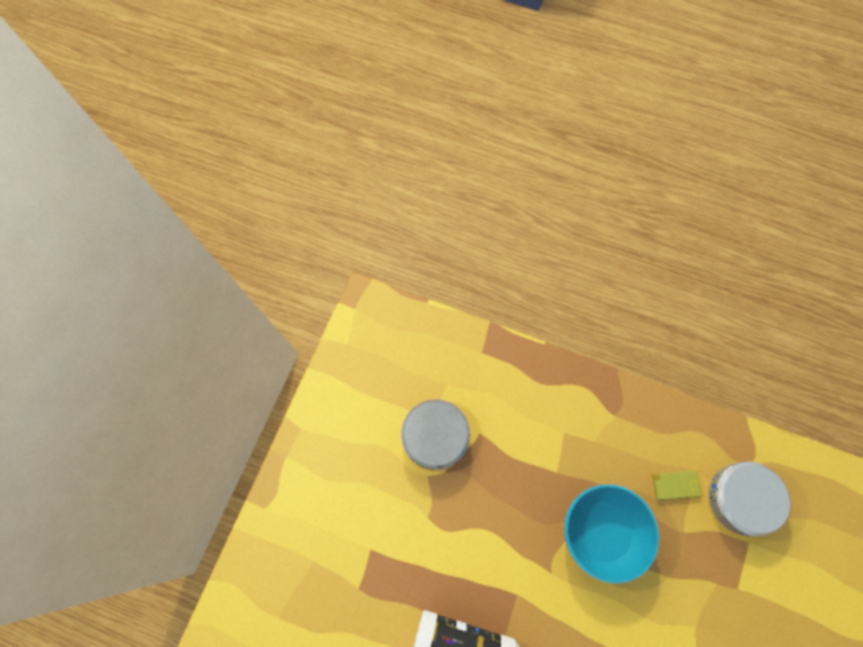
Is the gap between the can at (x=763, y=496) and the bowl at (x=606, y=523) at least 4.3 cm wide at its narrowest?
yes
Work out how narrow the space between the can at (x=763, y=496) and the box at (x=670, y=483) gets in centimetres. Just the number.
0.9
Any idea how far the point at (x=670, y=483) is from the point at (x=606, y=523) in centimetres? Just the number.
9.6
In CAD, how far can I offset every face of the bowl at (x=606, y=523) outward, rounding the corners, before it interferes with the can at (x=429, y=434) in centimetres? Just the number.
13.7
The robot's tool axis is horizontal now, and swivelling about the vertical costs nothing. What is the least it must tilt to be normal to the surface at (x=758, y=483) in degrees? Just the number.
90
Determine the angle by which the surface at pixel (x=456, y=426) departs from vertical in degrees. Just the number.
90
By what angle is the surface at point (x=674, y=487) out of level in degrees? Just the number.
0
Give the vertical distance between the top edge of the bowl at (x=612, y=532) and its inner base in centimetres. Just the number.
3.7
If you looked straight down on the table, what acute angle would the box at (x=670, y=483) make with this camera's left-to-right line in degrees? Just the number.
5
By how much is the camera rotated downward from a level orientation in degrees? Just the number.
73
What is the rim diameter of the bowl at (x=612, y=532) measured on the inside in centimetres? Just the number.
10.2
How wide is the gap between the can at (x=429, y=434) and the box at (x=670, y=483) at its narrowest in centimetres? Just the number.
23.1
